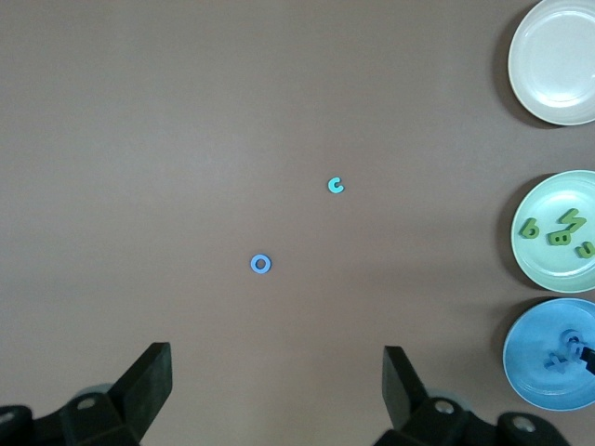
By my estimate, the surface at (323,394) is 0.636 meters from the camera.
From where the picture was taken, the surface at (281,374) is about 0.634 meters away.
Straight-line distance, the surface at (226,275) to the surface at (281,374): 0.202 meters.
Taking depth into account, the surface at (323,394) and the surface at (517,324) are 0.350 meters apart.
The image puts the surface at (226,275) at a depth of 0.618 meters.
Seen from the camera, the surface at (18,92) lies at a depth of 0.593 meters.
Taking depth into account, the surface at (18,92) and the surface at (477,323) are 0.866 meters apart.
